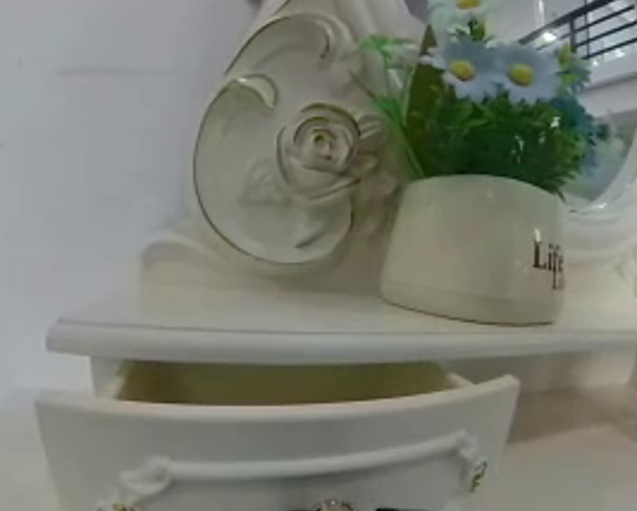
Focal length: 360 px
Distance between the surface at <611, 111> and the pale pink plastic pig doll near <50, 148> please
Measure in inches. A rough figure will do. No pale pink plastic pig doll in view, so I can't say.
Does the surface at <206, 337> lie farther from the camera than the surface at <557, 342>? no
